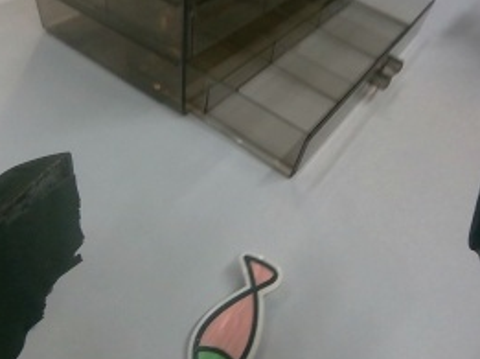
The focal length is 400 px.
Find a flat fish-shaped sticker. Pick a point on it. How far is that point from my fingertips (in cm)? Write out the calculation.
Where the fingertips would meet: pixel (271, 181), depth ~ 11.4 cm
Flat fish-shaped sticker: pixel (236, 319), depth ~ 15.5 cm
Forward = object depth - fingertip depth = 15.5 - 11.4 = 4.1 cm
Right of the fingertips ~ -1.0 cm
Down from the fingertips ~ 5.6 cm
Total distance = sqrt(forward**2 + right**2 + down**2) = sqrt(4.1**2 + (-1.0)**2 + 5.6**2) = 7.0 cm
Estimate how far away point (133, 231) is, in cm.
18.5
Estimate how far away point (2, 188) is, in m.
0.070
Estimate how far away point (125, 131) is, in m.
0.227
